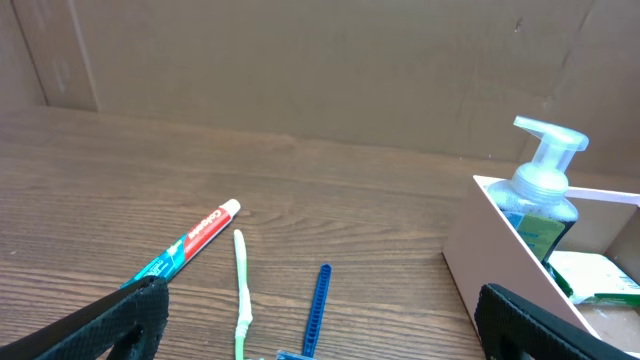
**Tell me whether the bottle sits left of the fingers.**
No.

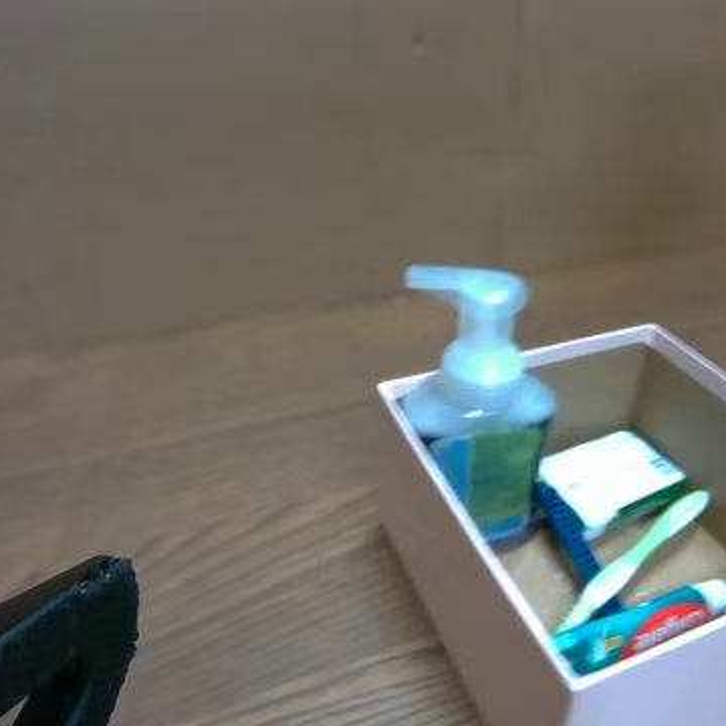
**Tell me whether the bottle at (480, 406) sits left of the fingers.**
No.

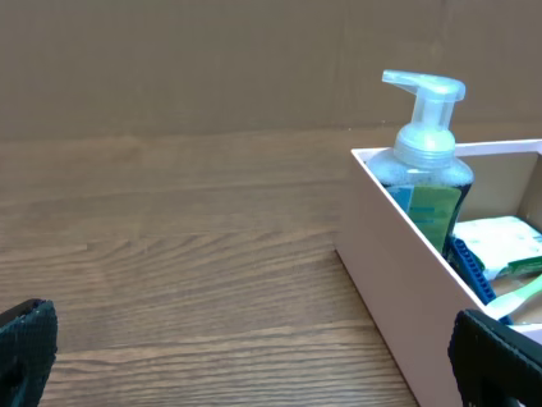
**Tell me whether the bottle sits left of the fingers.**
No.

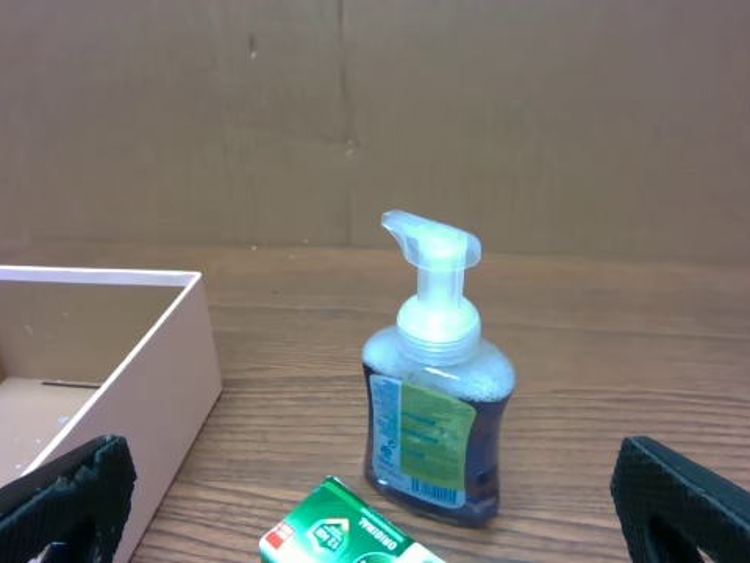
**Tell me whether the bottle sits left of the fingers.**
No.

